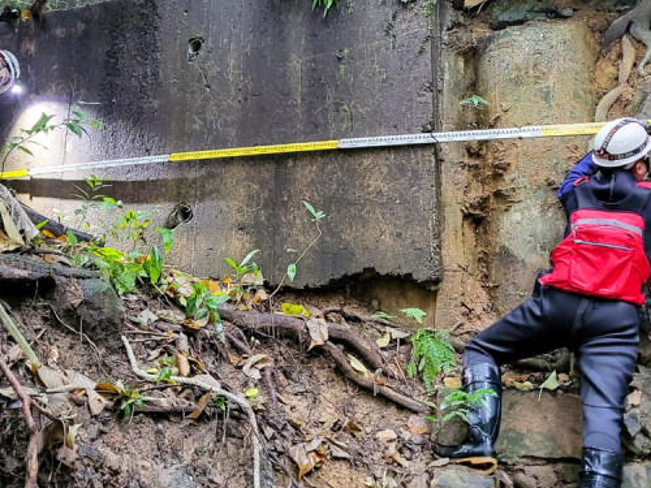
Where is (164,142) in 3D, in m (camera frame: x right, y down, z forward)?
(-1.13, -0.72, 4.79)

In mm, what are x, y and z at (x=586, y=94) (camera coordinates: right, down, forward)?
(1545, -887, 4004)

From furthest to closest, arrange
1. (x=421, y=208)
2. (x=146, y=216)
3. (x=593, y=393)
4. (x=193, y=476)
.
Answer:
(x=146, y=216) > (x=421, y=208) > (x=593, y=393) > (x=193, y=476)

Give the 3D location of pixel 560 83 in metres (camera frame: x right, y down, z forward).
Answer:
(1.40, -0.95, 4.02)

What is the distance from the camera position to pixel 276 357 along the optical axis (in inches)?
140

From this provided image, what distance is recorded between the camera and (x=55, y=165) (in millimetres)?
5164

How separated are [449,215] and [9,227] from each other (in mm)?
2363

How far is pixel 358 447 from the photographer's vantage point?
3.20 metres

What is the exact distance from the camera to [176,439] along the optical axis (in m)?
2.69

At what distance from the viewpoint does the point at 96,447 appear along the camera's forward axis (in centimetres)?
242

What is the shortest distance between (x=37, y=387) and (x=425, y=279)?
7.32 ft

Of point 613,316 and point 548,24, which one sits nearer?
point 613,316

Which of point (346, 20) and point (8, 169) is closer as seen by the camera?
point (346, 20)

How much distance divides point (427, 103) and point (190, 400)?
7.27ft

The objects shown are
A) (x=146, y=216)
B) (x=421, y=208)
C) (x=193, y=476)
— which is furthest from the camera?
(x=146, y=216)

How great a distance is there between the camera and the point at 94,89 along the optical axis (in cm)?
508

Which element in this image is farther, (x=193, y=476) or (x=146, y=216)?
(x=146, y=216)

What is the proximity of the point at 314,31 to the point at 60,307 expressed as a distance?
8.18ft

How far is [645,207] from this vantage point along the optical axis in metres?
3.19

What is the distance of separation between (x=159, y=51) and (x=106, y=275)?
2285 mm

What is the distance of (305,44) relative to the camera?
14.5 ft

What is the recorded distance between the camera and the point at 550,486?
318cm

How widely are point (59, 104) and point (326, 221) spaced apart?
8.04 feet
